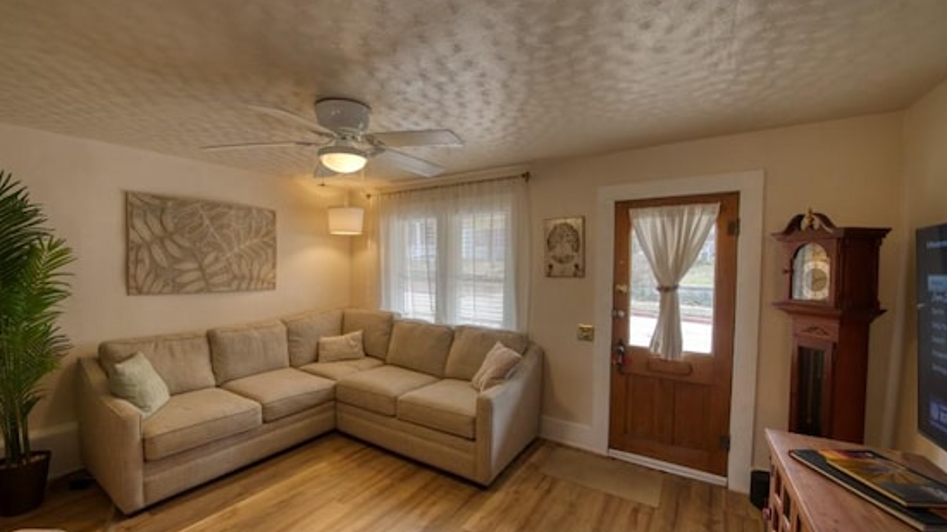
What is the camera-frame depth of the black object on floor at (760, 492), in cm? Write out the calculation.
Edge pixels: (760, 469), (757, 510)
True size across the view ≈ 25.0 cm
Apparent size = √((760 - 757)² + (510 - 469)²) = 41 px
Focal length ≈ 390 px
Depth = focal length · true size / apparent size = 390 · 25.0 / 41 = 237.8 cm
